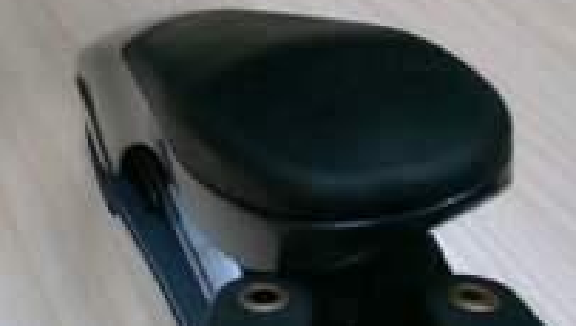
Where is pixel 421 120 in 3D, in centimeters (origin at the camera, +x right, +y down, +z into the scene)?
(1.9, -0.6, 8.7)

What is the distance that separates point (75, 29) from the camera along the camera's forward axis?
33.3 centimetres

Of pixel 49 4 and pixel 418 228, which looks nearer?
pixel 418 228

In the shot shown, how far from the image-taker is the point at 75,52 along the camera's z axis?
32.4 cm

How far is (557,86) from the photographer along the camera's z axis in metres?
0.319

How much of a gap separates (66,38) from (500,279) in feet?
0.815

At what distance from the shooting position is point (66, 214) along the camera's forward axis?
10.56 inches

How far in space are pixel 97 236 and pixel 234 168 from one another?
193mm

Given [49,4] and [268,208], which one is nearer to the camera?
[268,208]

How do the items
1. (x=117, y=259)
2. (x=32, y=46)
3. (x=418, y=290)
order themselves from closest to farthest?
1. (x=418, y=290)
2. (x=117, y=259)
3. (x=32, y=46)

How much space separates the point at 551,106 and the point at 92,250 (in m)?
0.231

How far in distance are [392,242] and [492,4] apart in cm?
30.8

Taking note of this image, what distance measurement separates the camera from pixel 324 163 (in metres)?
0.082

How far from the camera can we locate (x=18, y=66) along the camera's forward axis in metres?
0.317

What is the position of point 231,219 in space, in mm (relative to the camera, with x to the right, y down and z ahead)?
(-8, 8, 90)

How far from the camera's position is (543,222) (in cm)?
27.2

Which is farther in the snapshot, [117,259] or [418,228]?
[117,259]

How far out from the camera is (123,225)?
26.6 centimetres

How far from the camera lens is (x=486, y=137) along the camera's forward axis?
3.36 inches

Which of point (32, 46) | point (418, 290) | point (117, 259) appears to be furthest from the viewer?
point (32, 46)

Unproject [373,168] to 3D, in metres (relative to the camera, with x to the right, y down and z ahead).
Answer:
(0.011, 0.001, 0.081)

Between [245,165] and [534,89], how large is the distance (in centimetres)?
27.0
